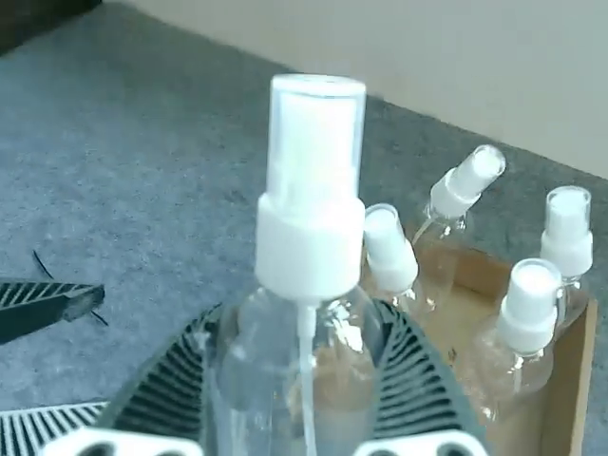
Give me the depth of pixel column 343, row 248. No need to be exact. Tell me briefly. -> It's roughly 9 cm from the lens.
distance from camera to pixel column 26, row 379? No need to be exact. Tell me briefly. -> Approximately 29 cm.
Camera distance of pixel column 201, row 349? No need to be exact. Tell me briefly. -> It's 10 cm away.
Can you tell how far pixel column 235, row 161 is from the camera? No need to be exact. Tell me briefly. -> About 42 cm.
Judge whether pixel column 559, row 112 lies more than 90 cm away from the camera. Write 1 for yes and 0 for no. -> 0
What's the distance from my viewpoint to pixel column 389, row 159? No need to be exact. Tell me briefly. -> It's 42 cm away.
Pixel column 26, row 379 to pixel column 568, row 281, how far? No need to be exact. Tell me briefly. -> Somewhere around 35 cm.
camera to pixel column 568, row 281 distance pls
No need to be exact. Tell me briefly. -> About 22 cm.
